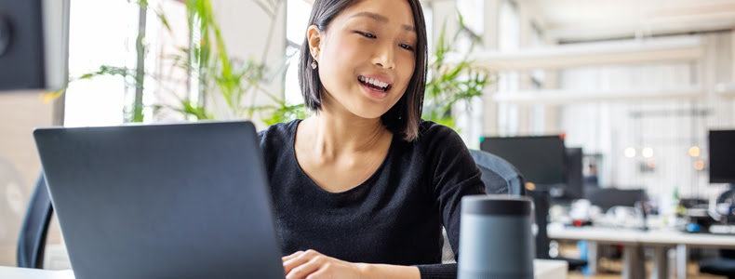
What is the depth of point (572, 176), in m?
4.82
